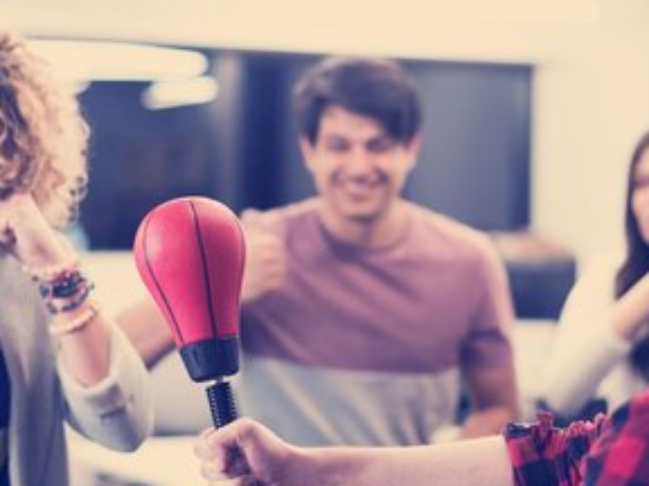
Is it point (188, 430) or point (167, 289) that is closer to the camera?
point (167, 289)

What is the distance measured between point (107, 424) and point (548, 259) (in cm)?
620

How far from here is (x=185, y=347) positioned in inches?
56.7

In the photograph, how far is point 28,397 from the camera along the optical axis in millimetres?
1954

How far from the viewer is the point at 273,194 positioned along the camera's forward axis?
8.32 m

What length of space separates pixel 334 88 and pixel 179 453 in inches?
61.2

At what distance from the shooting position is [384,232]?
9.13 ft

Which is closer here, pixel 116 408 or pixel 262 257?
pixel 116 408

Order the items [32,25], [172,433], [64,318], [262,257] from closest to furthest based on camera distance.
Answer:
[64,318], [262,257], [172,433], [32,25]

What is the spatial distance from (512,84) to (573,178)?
741 millimetres

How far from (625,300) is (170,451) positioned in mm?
1739

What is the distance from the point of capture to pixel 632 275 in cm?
284

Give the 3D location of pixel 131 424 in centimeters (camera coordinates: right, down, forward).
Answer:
(-25, 23, 200)

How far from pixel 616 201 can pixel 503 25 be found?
3.91 ft

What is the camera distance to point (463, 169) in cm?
893

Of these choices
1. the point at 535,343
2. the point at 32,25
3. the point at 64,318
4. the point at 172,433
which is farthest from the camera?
the point at 32,25

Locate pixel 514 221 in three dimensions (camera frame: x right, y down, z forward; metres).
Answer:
(1.10, -0.12, 9.06)

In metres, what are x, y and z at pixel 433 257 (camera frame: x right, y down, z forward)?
(0.19, 0.03, 2.79)

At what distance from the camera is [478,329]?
2.81m

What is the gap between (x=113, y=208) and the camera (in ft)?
26.0

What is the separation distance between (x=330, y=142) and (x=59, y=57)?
507 centimetres

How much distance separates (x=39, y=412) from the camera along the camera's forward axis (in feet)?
6.45
